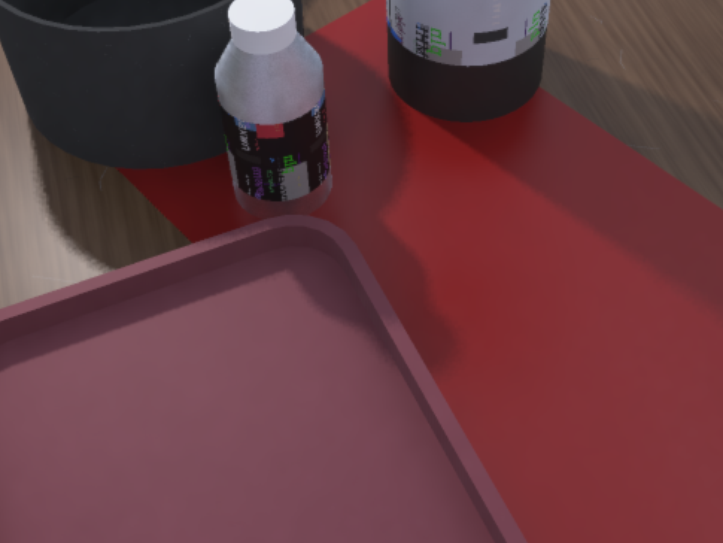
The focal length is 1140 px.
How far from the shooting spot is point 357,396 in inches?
20.07

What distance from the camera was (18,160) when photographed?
0.62 metres

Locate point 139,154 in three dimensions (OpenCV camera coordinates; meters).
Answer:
(-0.118, -0.062, 0.602)

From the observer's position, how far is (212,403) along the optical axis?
510 millimetres

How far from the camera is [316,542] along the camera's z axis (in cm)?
46.6

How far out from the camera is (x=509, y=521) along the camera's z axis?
1.482ft

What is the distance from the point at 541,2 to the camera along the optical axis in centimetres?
58.5

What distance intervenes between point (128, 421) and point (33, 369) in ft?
0.18

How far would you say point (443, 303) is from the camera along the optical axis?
545 mm

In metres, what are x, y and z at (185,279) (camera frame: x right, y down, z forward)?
(-0.086, 0.004, 0.556)

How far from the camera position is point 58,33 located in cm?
54.2

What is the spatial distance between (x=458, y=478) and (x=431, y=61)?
229mm

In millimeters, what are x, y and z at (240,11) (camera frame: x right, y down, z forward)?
(-55, -118, 512)

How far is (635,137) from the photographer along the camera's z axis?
613 millimetres
